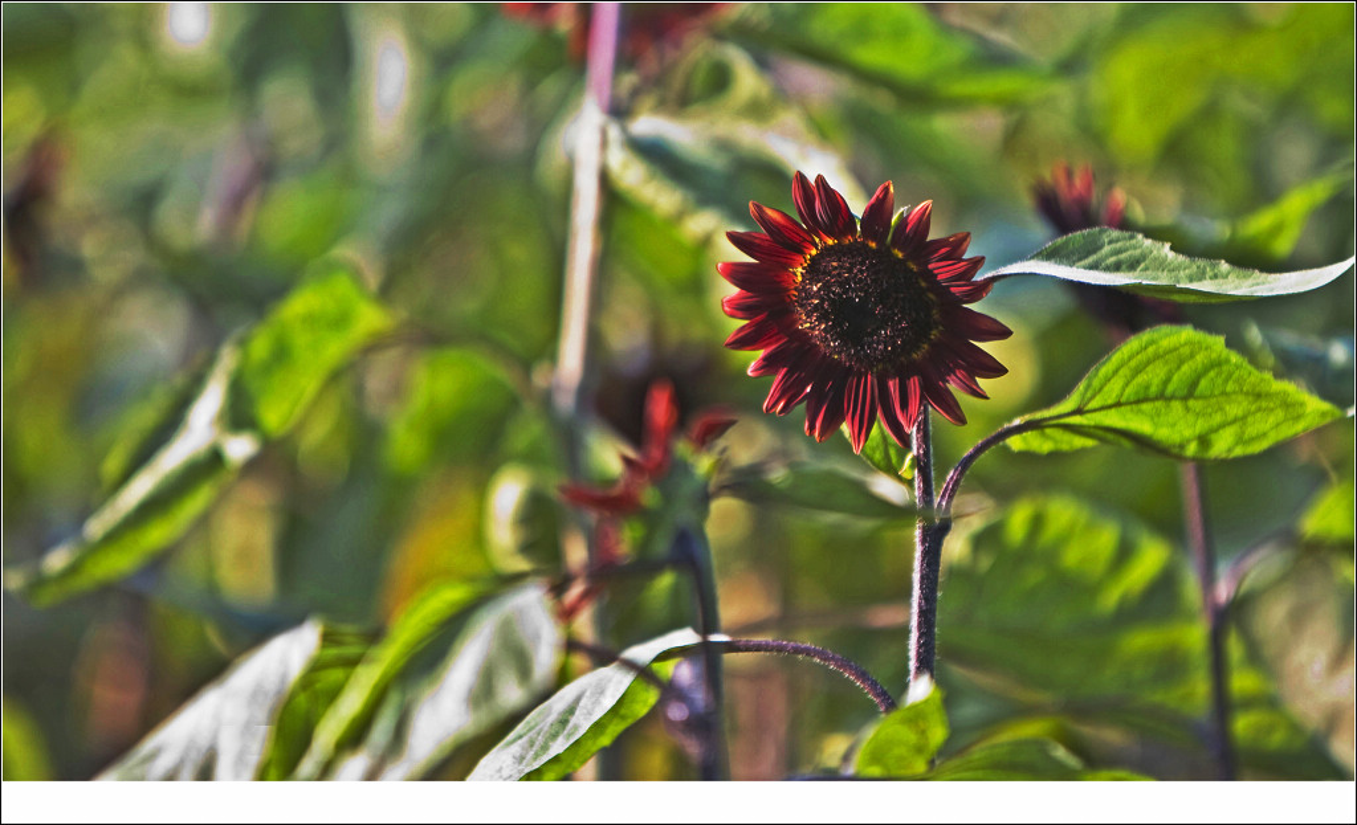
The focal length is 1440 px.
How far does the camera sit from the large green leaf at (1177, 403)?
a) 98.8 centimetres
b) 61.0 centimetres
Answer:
b)
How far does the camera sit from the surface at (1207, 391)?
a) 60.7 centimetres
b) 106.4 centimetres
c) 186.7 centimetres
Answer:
a)
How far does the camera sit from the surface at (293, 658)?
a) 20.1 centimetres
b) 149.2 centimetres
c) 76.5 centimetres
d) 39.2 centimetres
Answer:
c)
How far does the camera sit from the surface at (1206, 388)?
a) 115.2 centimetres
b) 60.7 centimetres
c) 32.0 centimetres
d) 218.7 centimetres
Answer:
b)
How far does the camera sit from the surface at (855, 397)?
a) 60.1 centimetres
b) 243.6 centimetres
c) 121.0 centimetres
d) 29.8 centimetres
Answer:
a)
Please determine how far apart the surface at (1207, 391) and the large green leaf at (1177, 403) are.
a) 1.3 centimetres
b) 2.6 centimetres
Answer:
a)
